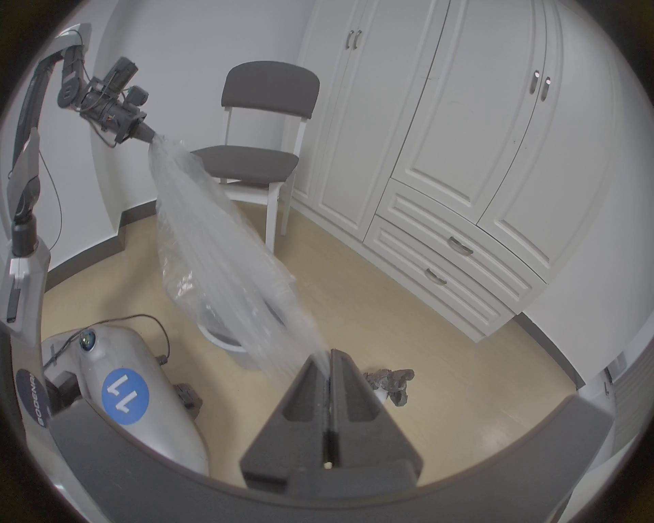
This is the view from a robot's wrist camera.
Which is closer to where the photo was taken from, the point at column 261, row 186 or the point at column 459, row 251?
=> point at column 261, row 186
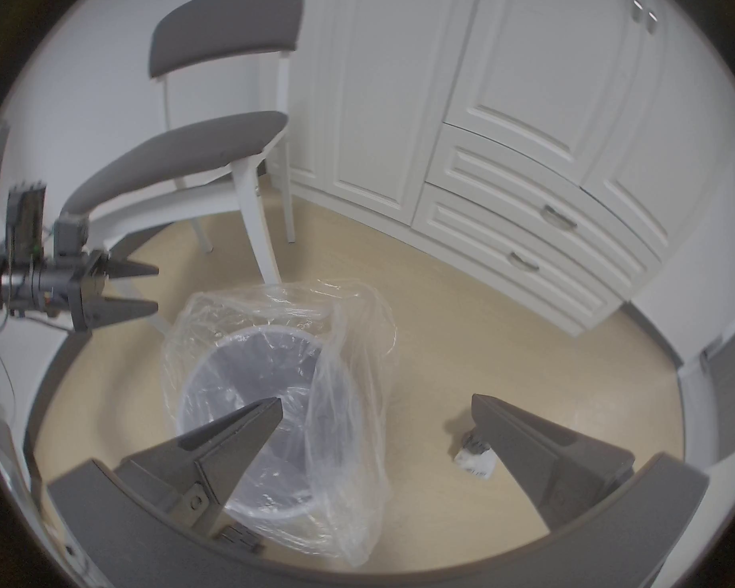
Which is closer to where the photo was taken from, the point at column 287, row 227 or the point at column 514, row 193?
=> point at column 514, row 193
